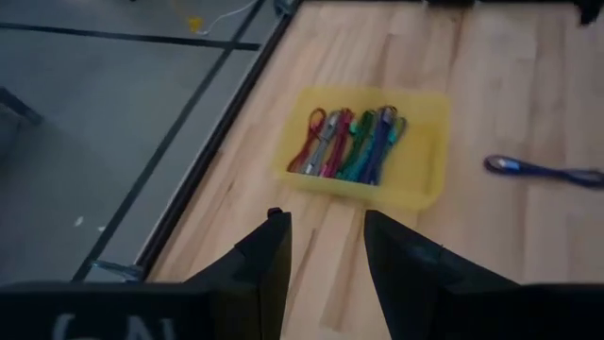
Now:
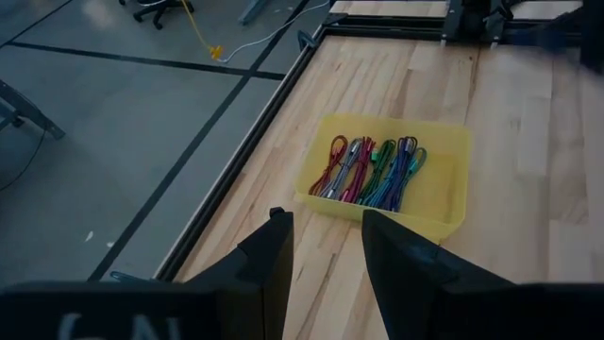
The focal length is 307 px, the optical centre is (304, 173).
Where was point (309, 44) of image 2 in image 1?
[284, 12]
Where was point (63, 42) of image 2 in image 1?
[30, 20]
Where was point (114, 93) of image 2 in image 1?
[91, 73]
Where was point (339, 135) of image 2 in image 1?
[317, 108]
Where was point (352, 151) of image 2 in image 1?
[331, 124]
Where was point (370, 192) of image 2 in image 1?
[349, 165]
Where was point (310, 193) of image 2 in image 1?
[289, 169]
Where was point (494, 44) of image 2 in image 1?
[477, 3]
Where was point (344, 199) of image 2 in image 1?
[323, 174]
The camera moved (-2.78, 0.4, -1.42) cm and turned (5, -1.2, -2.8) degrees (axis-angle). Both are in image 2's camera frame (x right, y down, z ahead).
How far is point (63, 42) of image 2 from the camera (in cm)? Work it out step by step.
Match in image 1: (30, 20)
Lens distortion: small
With the camera's turn undone = (30, 20) rotated by (-5, 1.2, 2.8) degrees = (58, 42)
Shift in x = 58 - 63 = -5 px, too small to triangulate
Depth by eye ≈ 353.9 cm
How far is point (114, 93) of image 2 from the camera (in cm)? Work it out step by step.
Match in image 1: (91, 73)
Lens distortion: small
With the camera's turn undone = (91, 73) rotated by (-5, 1.2, 2.8) degrees = (110, 93)
Shift in x = 110 - 114 = -4 px, too small to triangulate
Depth by eye ≈ 266.4 cm
